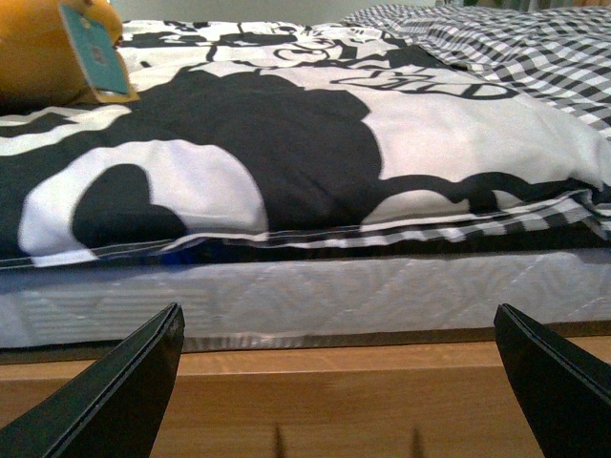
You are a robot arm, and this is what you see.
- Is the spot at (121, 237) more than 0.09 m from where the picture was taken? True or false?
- True.
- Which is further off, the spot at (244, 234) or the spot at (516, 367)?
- The spot at (244, 234).
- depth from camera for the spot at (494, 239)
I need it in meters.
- 0.21 m.
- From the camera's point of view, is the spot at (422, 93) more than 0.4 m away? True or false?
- False.
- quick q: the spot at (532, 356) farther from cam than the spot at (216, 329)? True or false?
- False.
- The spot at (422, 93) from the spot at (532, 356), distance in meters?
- 0.22 m.
